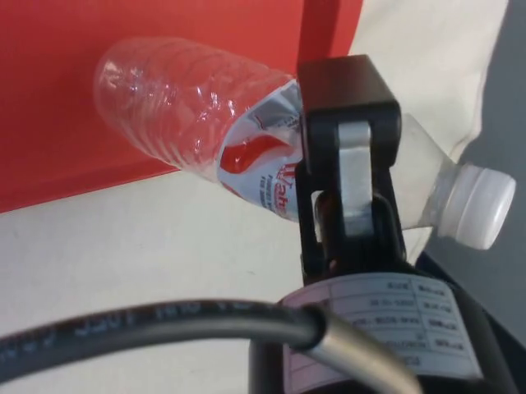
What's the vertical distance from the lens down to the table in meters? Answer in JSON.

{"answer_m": 0.337}

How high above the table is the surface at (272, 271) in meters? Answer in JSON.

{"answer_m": 0.000}

